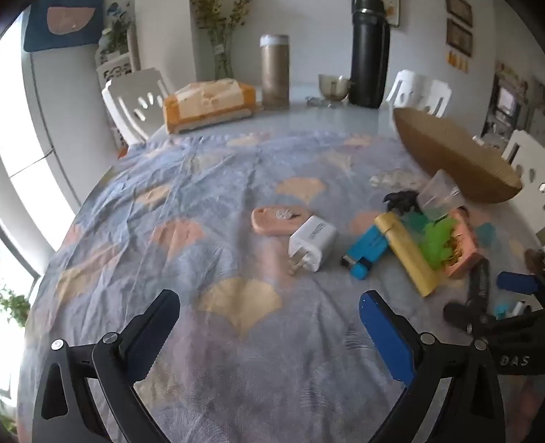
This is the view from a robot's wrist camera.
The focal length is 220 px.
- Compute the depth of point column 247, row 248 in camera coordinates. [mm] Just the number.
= 173
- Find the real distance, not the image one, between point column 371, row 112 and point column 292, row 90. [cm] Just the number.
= 26.1
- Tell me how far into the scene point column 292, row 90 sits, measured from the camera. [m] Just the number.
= 0.561
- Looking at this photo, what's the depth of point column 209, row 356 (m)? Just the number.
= 0.113
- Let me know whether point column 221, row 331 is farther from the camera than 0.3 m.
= No.
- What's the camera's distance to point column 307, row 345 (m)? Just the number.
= 0.117
